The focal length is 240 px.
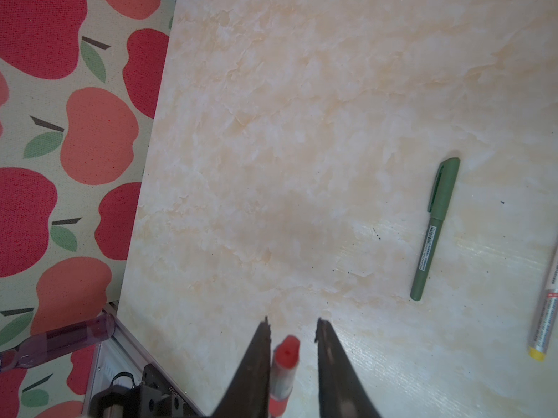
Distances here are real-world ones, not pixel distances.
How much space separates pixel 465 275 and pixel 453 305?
3.1cm

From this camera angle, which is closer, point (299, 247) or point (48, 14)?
point (299, 247)

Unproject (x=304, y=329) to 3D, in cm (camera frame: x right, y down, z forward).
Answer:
(3.4, 14.6, 31.6)

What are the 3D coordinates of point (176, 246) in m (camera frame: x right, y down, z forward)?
(-0.194, 0.065, 0.474)

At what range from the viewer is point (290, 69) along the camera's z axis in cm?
34.1

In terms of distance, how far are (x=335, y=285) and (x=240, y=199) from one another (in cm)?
19.0

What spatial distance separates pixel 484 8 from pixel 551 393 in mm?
328

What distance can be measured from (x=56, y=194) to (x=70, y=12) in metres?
0.316

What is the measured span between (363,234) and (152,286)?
17.38 inches

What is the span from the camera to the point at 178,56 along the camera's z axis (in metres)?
0.500

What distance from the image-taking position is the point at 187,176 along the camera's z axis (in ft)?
1.523

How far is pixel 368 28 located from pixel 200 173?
13.16 inches

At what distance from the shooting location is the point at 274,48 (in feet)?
1.176

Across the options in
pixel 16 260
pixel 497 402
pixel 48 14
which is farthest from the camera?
pixel 16 260

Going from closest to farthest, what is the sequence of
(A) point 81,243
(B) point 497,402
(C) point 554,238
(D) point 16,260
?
1. (C) point 554,238
2. (B) point 497,402
3. (D) point 16,260
4. (A) point 81,243

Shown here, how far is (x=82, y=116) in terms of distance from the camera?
49.3 centimetres

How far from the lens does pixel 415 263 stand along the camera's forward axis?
0.246 m

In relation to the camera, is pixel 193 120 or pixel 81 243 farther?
pixel 81 243

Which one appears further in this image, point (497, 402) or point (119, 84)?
point (119, 84)

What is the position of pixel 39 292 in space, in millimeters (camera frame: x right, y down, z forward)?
(-477, 155, 517)

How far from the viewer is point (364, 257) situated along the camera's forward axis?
0.275 m

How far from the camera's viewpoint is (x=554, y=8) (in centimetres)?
18.7

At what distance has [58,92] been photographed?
0.458 metres
